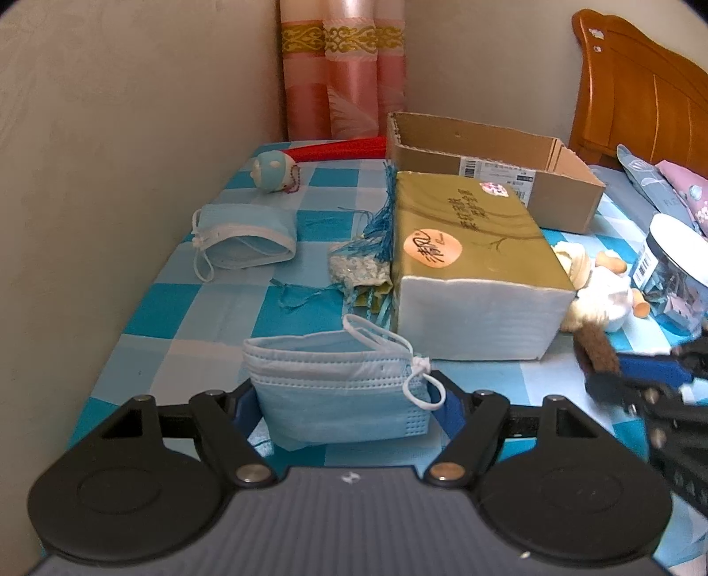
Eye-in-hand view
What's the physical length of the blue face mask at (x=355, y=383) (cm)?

7.1 centimeters

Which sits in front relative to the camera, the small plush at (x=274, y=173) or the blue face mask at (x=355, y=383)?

the blue face mask

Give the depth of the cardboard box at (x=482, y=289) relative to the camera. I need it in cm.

14.7 centimeters

